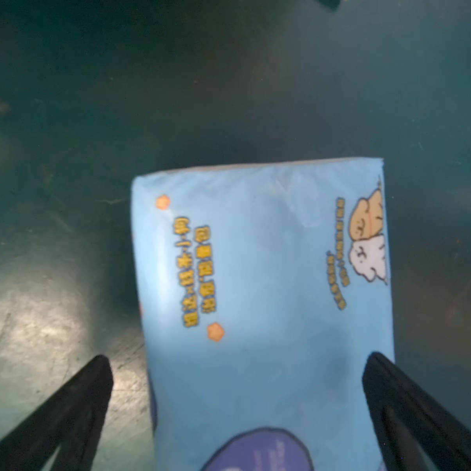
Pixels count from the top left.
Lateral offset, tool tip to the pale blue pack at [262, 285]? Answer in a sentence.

The left-right offset of the pale blue pack at [262, 285] with respect to the end effector is 10 millimetres to the right.

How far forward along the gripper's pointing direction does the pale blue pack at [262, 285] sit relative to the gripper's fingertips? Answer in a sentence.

To be level with the pale blue pack at [262, 285], the gripper must still advance 7 millimetres.

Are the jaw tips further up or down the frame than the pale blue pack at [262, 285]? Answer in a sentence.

In the frame, the jaw tips appear further down.

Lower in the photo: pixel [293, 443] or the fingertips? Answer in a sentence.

In the photo, pixel [293, 443] appears lower than the fingertips.

